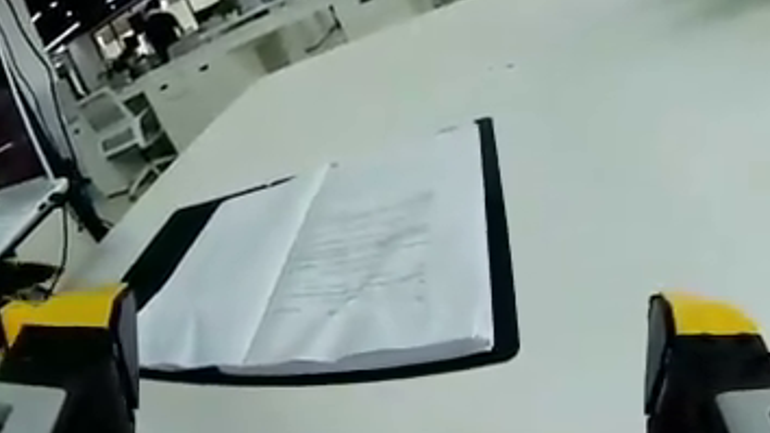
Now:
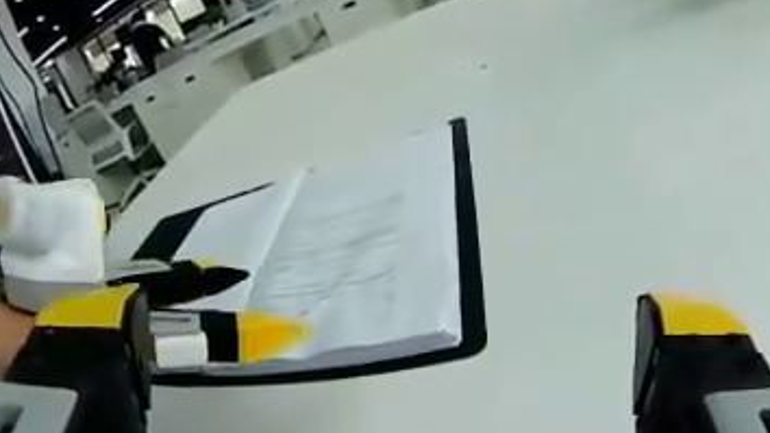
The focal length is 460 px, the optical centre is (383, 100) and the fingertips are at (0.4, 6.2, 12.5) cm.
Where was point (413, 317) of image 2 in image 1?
[445, 321]
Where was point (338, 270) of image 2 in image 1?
[366, 270]
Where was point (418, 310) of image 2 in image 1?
[451, 313]
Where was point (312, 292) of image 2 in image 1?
[338, 292]
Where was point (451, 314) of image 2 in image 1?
[483, 318]
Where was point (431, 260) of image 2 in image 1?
[462, 261]
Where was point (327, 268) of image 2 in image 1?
[354, 268]
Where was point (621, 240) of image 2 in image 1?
[648, 245]
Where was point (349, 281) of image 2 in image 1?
[377, 282]
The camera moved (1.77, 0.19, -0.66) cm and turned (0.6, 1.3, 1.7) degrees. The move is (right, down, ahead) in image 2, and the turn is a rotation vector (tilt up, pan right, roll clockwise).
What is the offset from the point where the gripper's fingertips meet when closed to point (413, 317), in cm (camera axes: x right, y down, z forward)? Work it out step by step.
In image 1: (445, 321)
Lens distortion: too large to triangulate
Estimated depth ≈ 26.9 cm
Right of the camera ≈ 1.9 cm
Down from the camera ≈ 13.8 cm
Offset = (right, down, depth) − fingertips = (1.9, 13.8, 26.9) − (0.4, 6.2, 12.5) = (1.5, 7.6, 14.4) cm
Between the fingers? no
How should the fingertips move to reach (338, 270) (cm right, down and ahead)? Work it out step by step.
In image 1: (366, 270)
Lens distortion: too large to triangulate
Estimated depth ≈ 35.0 cm
Right of the camera ≈ -3.7 cm
Down from the camera ≈ 13.7 cm
Offset = (right, down, depth) − fingertips = (-3.7, 13.7, 35.0) − (0.4, 6.2, 12.5) = (-4.1, 7.5, 22.5) cm
Between the fingers? no
